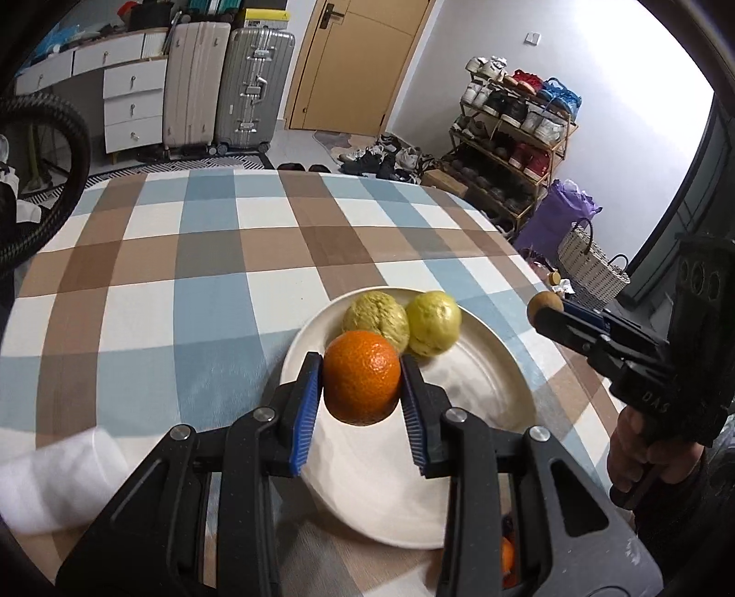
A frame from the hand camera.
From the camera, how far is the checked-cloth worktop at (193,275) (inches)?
8.3 in

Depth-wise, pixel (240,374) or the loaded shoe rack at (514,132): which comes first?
Pixel (240,374)

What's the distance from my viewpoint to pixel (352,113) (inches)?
81.2 in

